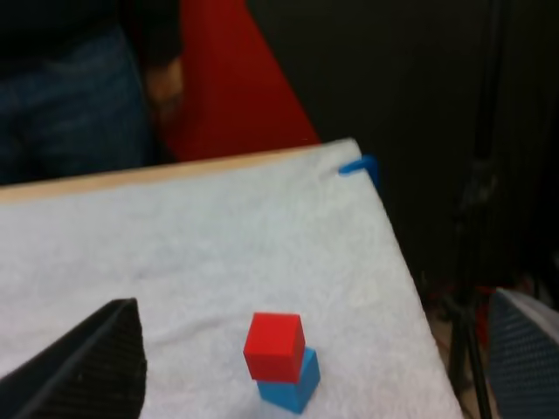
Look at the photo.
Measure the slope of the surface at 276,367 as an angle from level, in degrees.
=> 89
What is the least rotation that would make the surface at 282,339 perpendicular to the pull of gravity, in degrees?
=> 4
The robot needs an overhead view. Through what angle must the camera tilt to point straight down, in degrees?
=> 53
